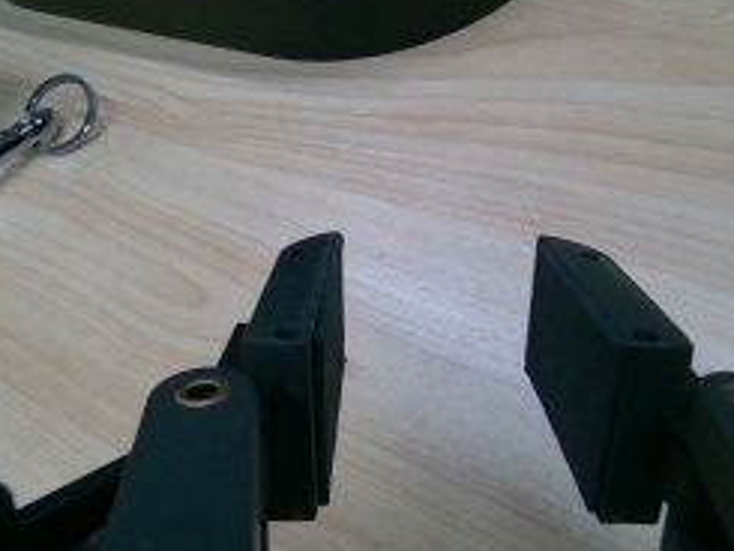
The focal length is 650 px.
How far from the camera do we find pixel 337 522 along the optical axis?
13.6 cm

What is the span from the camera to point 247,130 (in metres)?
0.215

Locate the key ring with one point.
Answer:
(13,136)

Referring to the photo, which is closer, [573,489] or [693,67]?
[573,489]

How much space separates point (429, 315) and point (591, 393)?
0.264 ft

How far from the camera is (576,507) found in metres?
0.126

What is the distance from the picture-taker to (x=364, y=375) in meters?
0.154

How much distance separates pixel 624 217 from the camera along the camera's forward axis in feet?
0.533

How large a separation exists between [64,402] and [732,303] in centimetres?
16.4

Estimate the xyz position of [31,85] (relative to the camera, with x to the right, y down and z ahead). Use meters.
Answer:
(-0.134, -0.076, 0.261)

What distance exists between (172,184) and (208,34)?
0.070m

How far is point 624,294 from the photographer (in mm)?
83

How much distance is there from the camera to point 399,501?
0.135m

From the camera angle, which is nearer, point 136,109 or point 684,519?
point 684,519

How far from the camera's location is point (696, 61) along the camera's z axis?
187 millimetres

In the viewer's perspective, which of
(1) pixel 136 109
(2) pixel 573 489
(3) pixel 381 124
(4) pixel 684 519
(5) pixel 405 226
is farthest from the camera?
(1) pixel 136 109

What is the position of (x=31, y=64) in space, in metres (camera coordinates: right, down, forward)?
(-0.139, -0.087, 0.270)

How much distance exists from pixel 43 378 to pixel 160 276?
4.0 centimetres
